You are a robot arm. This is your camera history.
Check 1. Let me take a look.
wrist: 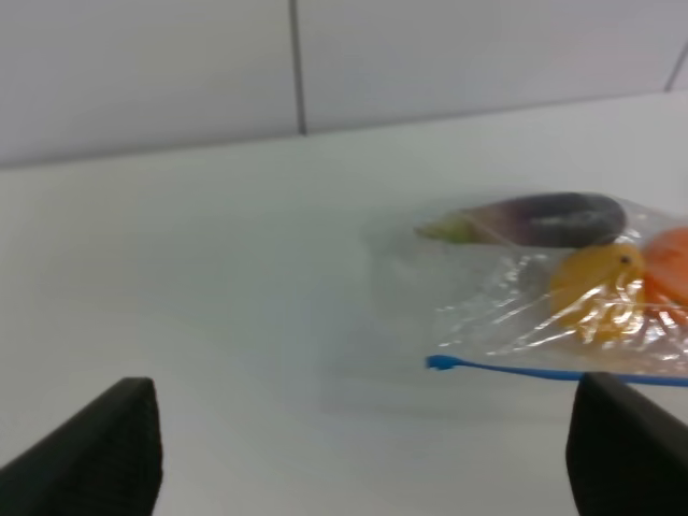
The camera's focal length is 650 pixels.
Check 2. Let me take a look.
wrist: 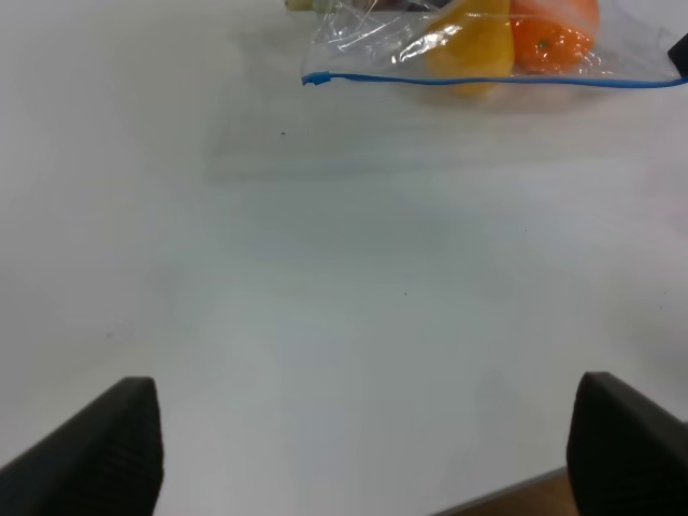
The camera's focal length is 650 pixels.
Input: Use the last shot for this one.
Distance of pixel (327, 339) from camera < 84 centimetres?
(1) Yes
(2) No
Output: (1)
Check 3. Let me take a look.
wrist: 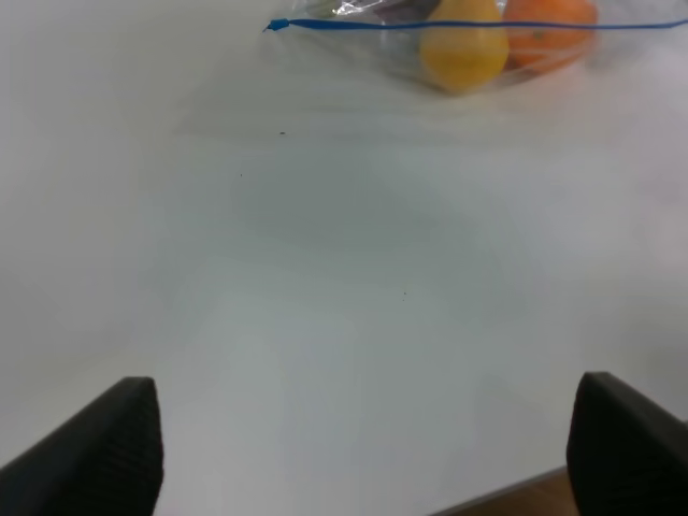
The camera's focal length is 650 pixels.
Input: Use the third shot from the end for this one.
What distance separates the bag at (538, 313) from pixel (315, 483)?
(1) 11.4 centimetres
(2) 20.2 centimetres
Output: (2)
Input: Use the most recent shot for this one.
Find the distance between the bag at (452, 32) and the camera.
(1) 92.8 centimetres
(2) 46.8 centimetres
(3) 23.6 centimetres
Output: (2)
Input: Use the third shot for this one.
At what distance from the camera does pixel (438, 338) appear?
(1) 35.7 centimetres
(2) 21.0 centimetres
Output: (1)
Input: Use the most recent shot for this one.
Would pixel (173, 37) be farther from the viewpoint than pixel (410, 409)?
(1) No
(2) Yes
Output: (2)
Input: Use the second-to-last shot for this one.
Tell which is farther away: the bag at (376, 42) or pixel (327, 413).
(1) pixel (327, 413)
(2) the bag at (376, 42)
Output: (2)
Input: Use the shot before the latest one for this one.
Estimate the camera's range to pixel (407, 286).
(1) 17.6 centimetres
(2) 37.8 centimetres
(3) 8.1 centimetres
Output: (2)
